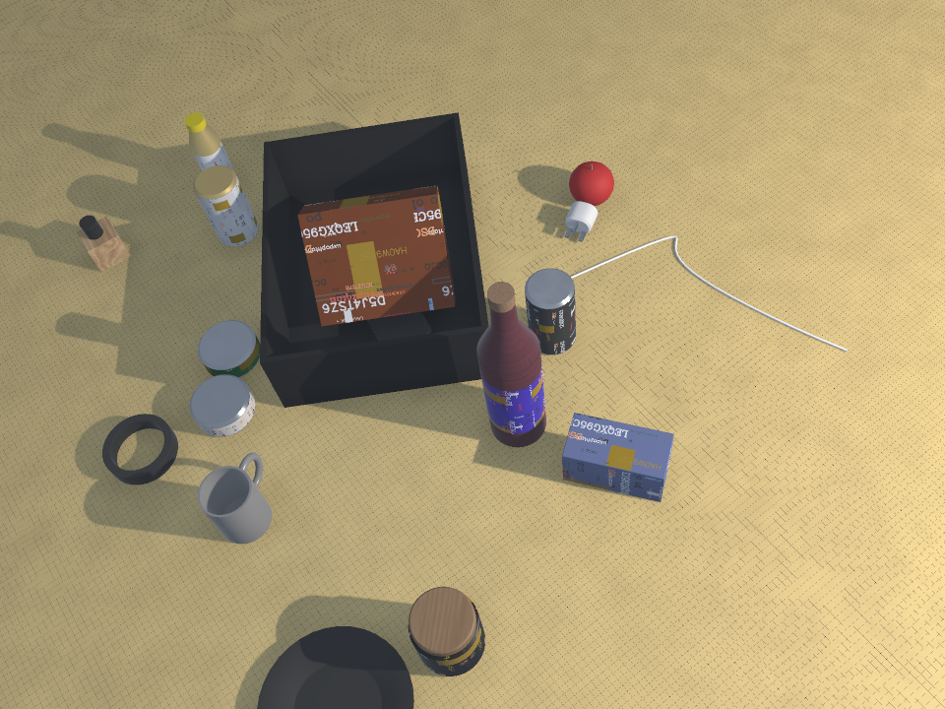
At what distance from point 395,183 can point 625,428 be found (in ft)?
1.96

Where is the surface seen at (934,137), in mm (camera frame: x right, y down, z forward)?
(715, -336, 1494)

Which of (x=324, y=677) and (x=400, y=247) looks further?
(x=400, y=247)

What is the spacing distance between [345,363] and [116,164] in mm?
666

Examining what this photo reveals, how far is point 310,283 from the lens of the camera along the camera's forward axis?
1.47m

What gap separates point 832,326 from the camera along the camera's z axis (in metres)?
1.33

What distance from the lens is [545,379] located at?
1337mm

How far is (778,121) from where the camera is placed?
1.54m

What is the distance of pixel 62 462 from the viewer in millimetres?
1347

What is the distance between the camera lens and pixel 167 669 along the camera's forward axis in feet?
3.86

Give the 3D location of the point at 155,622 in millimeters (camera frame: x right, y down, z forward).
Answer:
(-398, 336, 1209)

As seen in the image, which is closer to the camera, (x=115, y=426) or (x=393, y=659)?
(x=393, y=659)

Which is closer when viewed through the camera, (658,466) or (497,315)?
(497,315)

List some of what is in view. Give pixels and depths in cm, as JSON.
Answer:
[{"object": "bottle", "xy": [205, 143], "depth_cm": 150.2}]

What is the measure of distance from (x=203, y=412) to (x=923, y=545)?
0.94m

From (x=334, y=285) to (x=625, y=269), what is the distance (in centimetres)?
42.6

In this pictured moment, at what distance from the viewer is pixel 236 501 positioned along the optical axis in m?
1.28

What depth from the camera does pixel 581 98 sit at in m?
1.62
